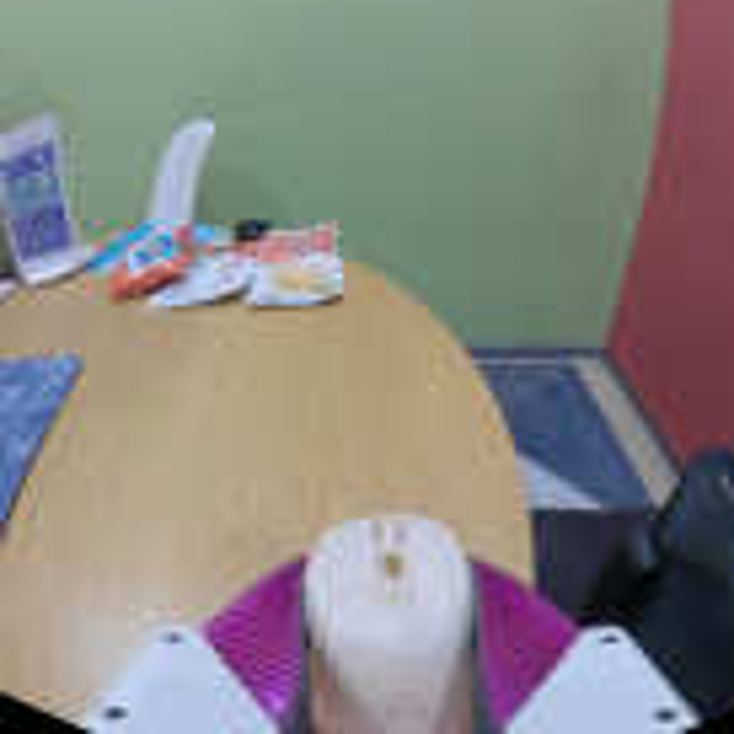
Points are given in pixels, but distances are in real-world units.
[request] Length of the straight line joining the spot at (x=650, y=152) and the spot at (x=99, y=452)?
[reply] 154.5cm
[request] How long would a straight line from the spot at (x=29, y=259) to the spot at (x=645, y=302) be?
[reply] 154.1cm
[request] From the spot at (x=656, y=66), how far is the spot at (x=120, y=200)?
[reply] 162.3cm
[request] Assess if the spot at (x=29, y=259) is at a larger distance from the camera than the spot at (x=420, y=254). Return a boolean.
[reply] false
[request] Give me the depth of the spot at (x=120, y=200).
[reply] 116.0cm
